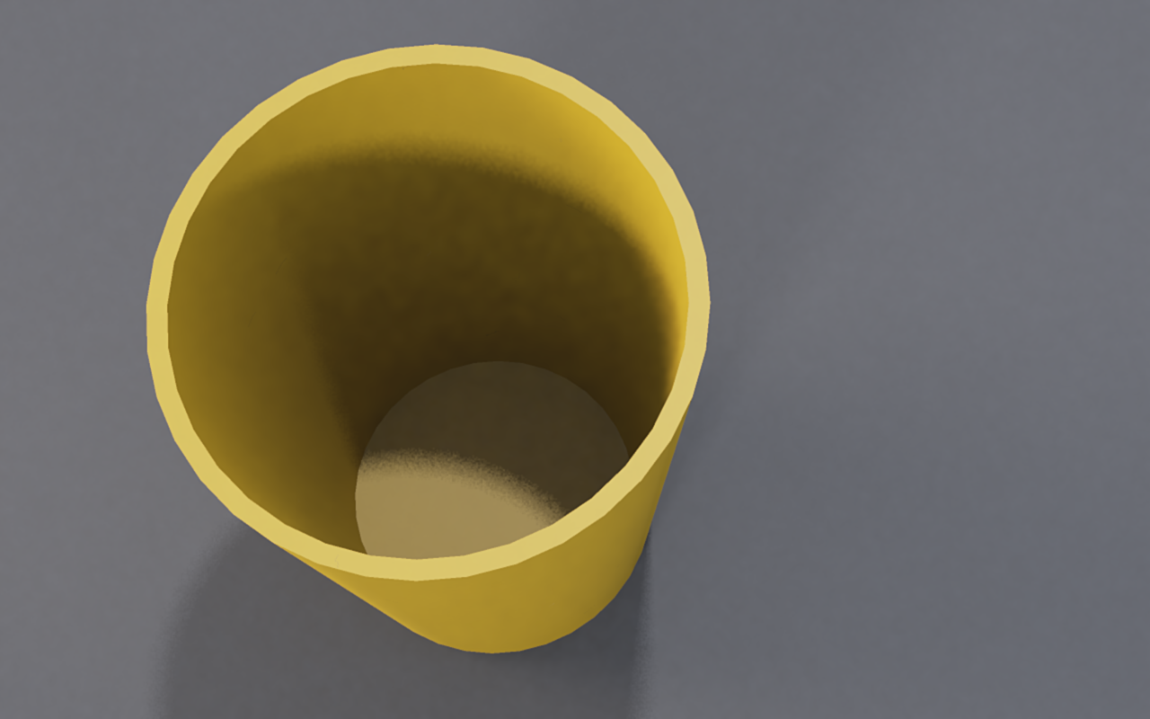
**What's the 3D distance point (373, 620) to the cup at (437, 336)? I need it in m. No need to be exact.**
0.05 m or so.

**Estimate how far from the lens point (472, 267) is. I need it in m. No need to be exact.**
The depth is 0.44 m.

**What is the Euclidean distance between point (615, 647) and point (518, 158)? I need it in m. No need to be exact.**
0.10 m

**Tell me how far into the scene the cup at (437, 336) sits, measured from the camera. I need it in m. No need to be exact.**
The cup at (437, 336) sits about 0.47 m away.

